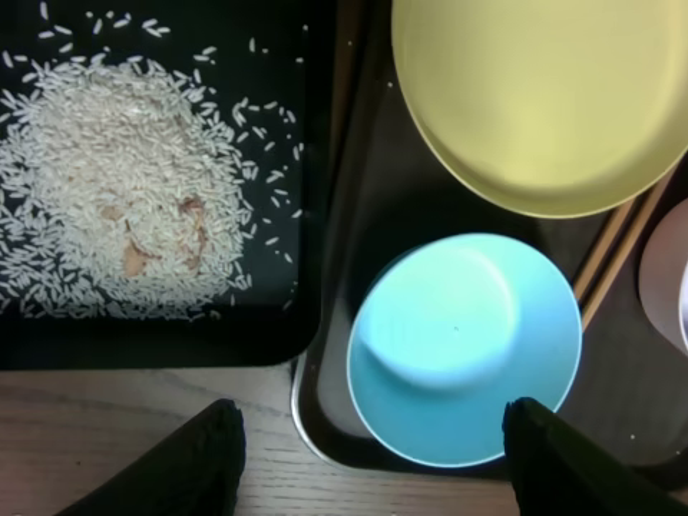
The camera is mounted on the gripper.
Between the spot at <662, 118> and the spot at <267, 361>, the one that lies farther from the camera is the spot at <662, 118>.
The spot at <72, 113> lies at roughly 22.0 cm from the camera.
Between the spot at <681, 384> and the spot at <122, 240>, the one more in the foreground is the spot at <122, 240>.
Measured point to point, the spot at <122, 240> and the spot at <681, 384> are 35.5 cm apart.
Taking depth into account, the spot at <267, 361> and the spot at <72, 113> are 14.5 cm apart.
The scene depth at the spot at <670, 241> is 24.9 cm.
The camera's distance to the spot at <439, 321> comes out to 26.5 cm.
